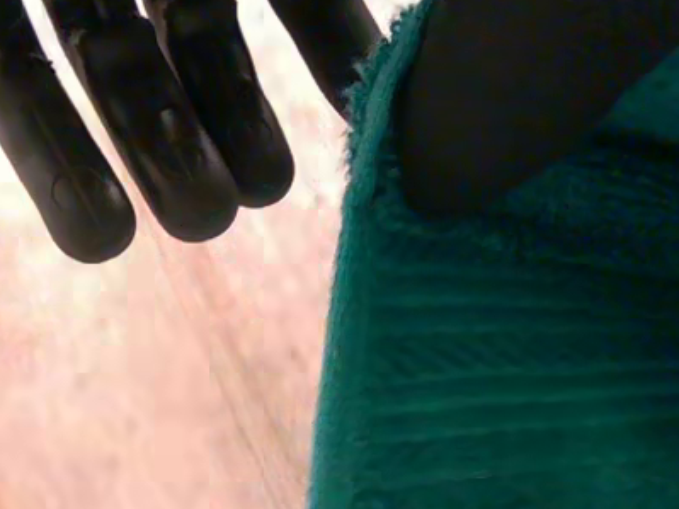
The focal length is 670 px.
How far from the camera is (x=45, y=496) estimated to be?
1.946 ft

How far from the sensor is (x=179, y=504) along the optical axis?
2.059 feet

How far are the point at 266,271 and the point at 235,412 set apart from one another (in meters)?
0.157

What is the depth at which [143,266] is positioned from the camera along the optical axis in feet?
2.277

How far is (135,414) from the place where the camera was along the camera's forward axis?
642 mm

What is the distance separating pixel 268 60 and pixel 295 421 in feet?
1.449

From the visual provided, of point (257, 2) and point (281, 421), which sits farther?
point (257, 2)

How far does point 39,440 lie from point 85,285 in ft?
0.520

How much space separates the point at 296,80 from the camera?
83.3 centimetres

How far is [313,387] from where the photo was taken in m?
0.709

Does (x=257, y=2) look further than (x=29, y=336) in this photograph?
Yes

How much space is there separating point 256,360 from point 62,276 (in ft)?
0.720

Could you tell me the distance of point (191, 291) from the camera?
70.1cm

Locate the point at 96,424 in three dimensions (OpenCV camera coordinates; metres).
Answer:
(-0.236, 0.165, 0.627)

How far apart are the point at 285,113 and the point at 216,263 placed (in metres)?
0.214

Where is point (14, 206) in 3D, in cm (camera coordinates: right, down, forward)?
(-34.4, -5.0, 67.3)

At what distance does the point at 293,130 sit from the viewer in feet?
2.647

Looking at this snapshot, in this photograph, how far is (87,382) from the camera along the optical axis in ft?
2.092

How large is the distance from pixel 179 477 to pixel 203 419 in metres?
0.059

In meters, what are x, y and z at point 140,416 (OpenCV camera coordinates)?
(-0.196, 0.159, 0.643)
